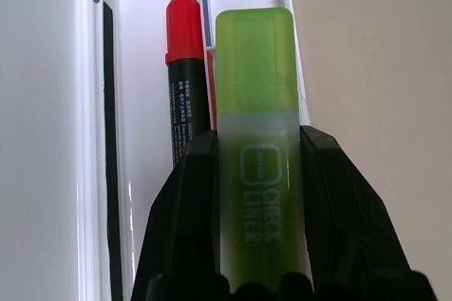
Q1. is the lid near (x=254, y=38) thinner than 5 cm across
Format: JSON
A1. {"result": true}

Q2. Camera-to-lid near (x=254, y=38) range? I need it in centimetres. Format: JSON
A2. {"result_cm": 11.2}

